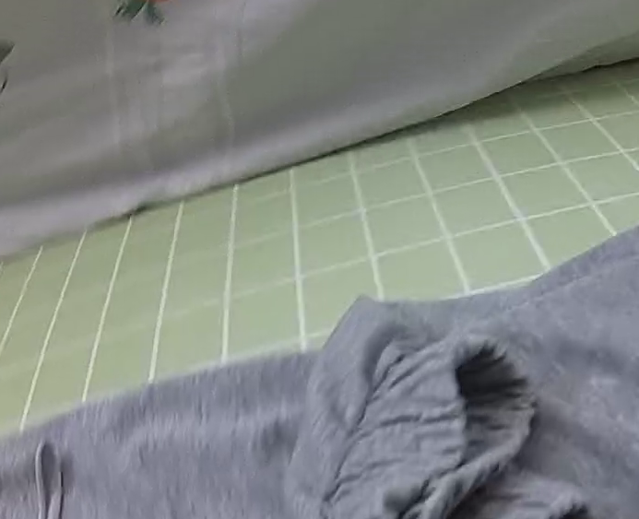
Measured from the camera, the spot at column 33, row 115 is 0.431 m away.
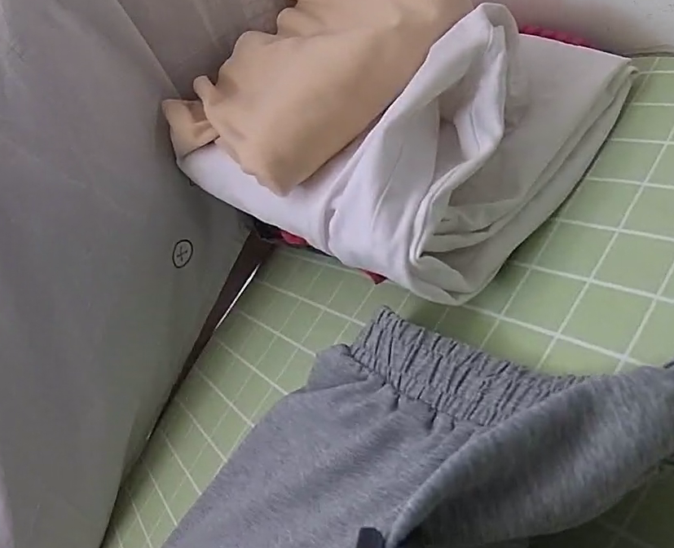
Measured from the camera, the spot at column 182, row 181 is 0.573 m away.
